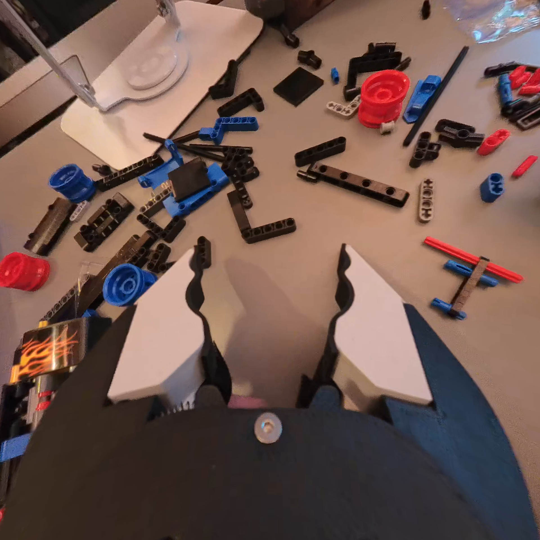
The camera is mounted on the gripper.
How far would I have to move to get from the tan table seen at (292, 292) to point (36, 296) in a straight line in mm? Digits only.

228

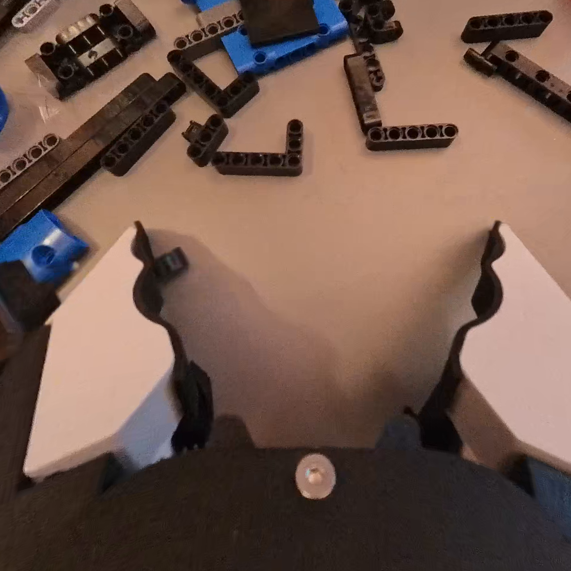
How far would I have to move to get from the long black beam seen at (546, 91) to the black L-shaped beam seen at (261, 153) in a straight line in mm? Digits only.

128

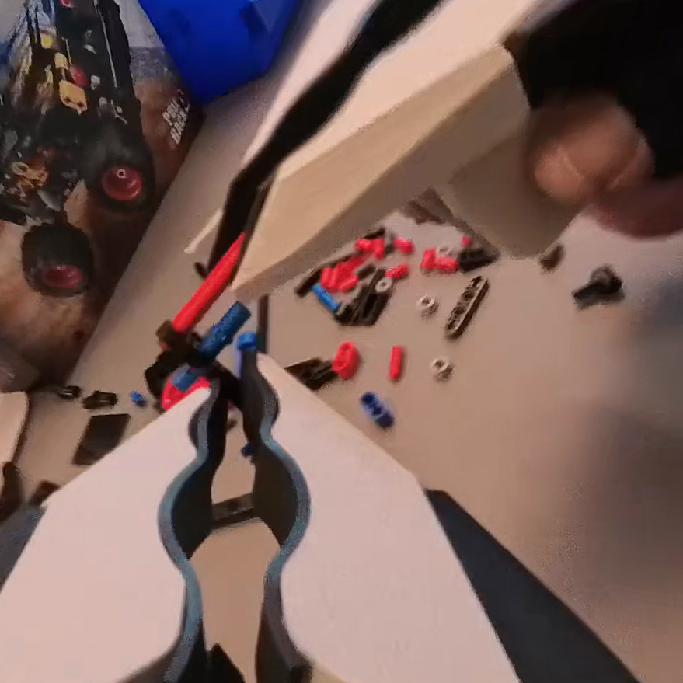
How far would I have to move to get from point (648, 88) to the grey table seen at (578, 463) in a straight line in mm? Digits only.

119

